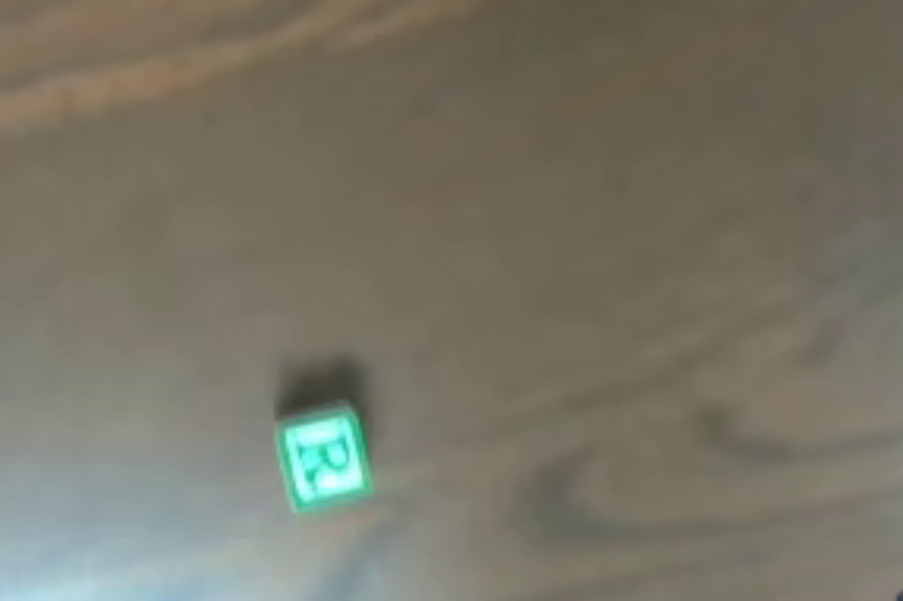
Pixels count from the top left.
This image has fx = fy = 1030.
[request] What is the distance between the camera and the green-marked cube at (322,445) (mm)? Just the number.
[reply] 367
[request] Could you tell me the width of the green-marked cube at (322,445) (mm)? Just the number.
[reply] 28
